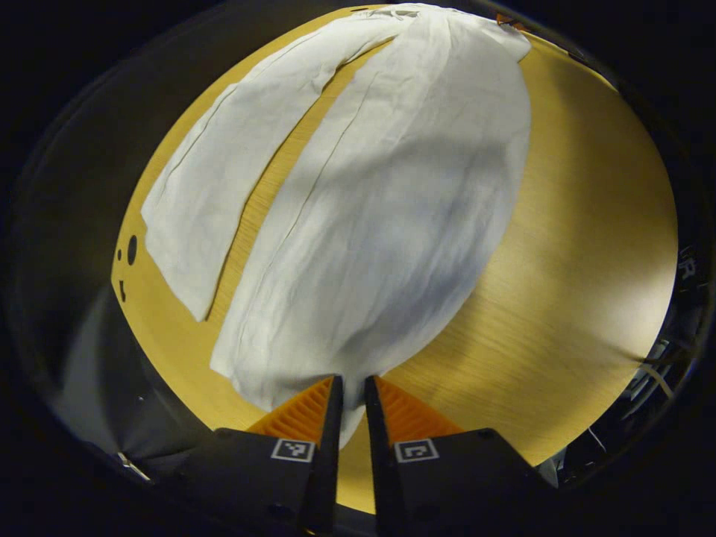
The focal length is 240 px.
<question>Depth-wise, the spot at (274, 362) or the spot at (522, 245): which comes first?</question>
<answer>spot at (522, 245)</answer>
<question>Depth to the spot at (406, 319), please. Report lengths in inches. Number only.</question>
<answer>4.9</answer>
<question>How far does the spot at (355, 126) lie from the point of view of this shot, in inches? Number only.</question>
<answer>5.6</answer>
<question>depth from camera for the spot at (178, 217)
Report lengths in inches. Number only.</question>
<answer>7.7</answer>
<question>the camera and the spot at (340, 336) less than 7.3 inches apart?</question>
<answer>Yes.</answer>
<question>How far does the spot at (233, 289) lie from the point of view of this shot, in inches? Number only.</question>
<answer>6.4</answer>
